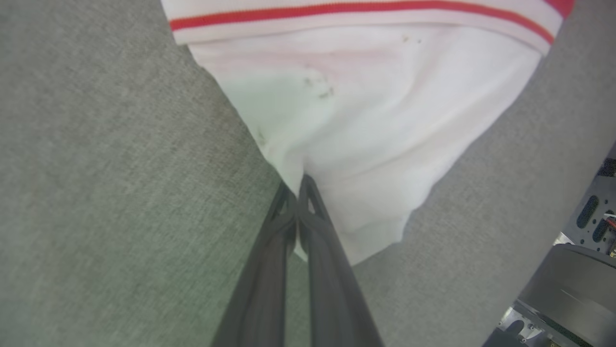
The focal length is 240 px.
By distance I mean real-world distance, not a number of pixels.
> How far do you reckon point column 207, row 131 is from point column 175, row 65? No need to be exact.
3 cm
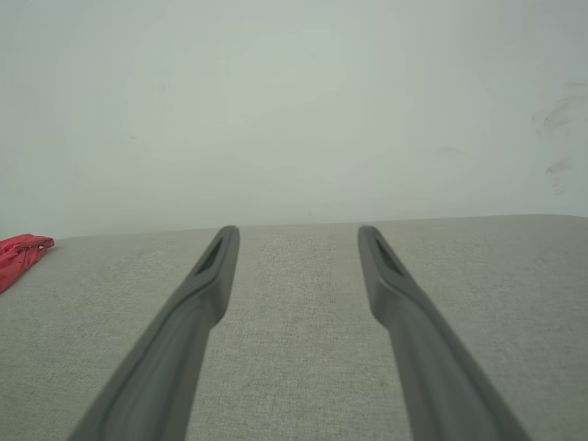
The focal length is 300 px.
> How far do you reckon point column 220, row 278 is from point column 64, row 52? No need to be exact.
80 cm
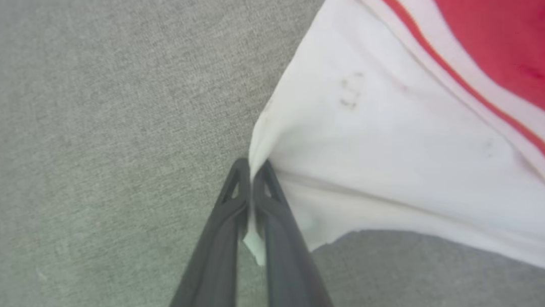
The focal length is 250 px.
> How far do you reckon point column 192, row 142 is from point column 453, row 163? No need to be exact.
11 cm
